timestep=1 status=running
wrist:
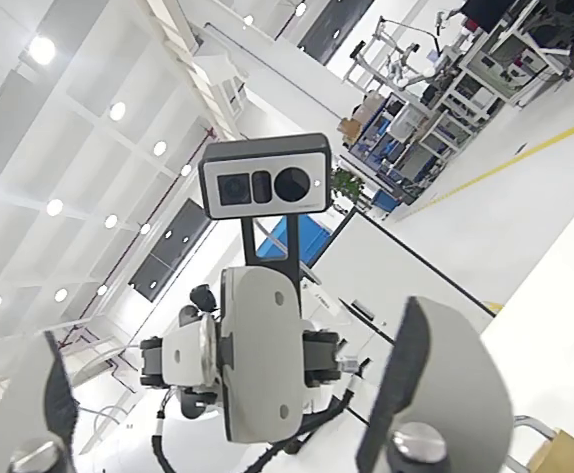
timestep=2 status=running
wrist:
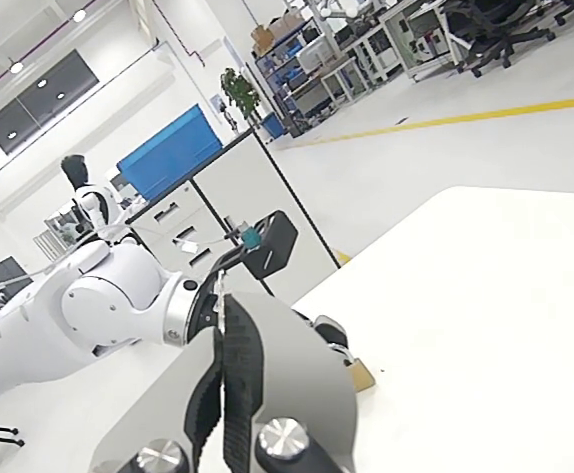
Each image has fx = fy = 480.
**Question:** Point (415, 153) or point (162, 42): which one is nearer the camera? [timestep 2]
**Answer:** Point (415, 153)

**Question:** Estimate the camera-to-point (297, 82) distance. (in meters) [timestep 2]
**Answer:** About 6.26 metres

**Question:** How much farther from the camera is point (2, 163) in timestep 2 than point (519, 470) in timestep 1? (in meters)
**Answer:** 5.43 metres

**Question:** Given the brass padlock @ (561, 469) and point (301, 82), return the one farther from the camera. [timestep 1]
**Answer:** Point (301, 82)

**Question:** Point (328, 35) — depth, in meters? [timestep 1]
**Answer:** About 6.71 metres

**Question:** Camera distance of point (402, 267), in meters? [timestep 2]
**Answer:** About 0.66 metres

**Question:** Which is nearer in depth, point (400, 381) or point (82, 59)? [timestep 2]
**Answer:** Point (400, 381)

